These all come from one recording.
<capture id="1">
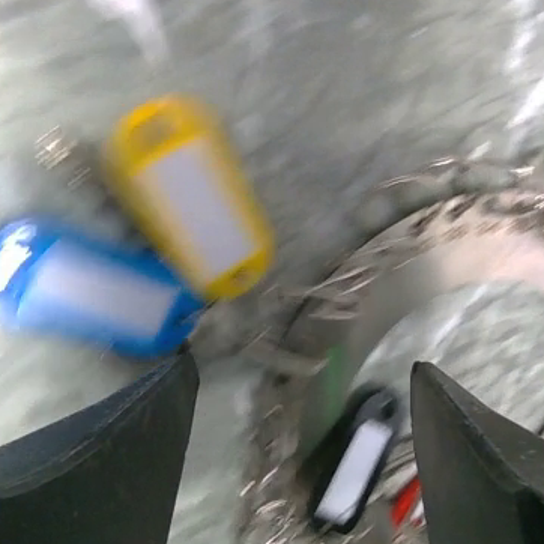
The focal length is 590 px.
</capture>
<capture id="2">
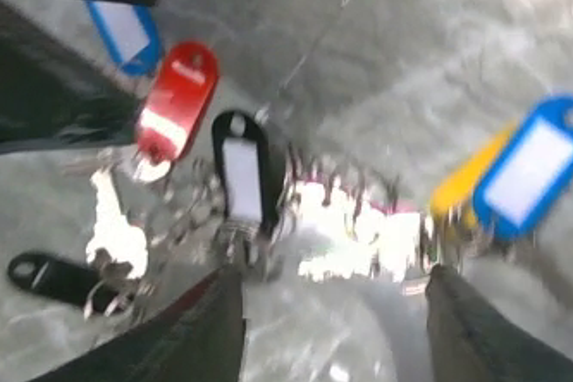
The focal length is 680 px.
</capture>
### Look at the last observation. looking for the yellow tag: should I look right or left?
Right.

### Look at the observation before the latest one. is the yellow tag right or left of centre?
Left.

